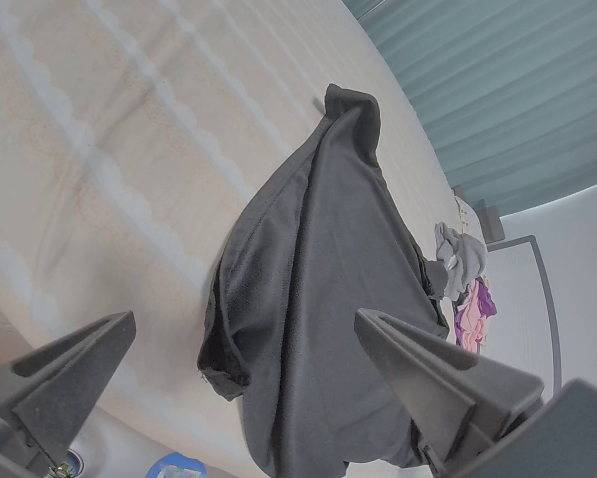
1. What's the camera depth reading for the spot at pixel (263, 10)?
26.3 cm
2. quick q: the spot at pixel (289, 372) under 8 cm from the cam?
no
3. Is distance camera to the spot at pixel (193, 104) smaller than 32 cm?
yes
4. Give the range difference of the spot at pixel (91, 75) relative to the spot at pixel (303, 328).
-9.4 cm
